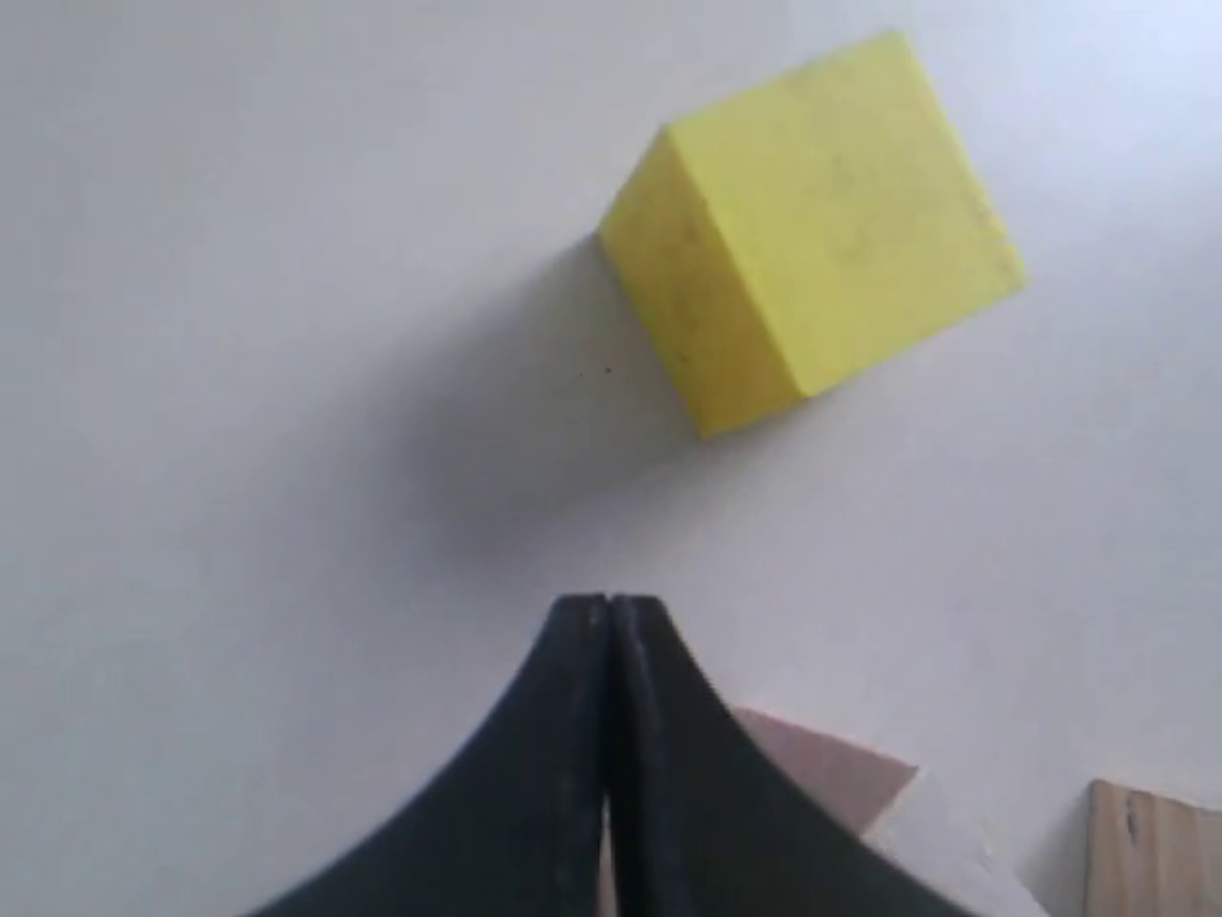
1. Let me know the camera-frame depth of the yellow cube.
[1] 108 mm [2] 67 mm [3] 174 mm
3
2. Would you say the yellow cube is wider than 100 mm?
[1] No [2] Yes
1
